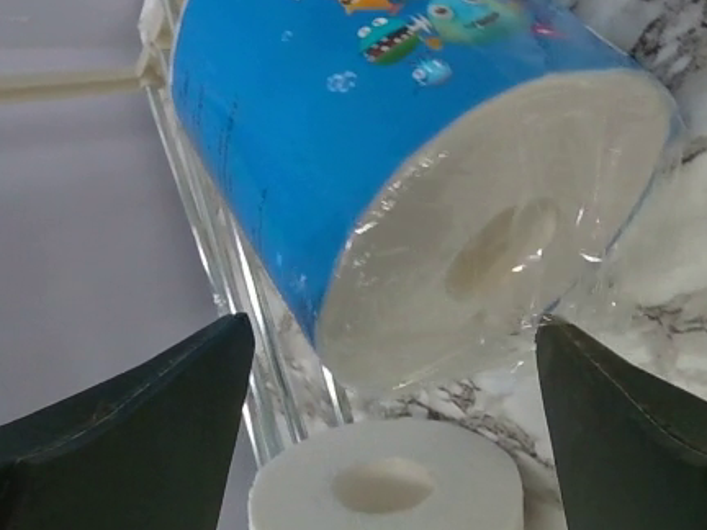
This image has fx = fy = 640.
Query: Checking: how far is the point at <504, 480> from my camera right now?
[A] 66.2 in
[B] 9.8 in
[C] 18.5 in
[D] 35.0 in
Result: B
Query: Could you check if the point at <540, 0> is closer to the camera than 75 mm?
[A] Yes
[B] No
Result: B
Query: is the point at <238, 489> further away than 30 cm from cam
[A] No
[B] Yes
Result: B
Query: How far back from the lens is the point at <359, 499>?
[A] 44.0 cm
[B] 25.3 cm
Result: B
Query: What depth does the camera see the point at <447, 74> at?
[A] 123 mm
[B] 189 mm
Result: A
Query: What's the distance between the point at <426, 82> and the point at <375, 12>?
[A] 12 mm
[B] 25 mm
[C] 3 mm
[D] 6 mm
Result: B
